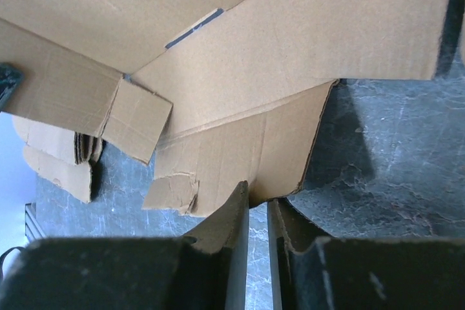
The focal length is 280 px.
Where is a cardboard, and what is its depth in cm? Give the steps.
Location: (72, 96)
Opposite edges: (52, 124), (83, 56)
Span in pixels = √((83 − 52)² + (124 − 56)²) = 75 px
Real span ≈ 5.7 cm
Depth = focal length × real span ÷ span in pixels = 280 × 5.7 ÷ 75 = 21.3 cm
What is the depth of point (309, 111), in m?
0.14
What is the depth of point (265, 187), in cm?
13.7
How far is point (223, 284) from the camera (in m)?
0.06
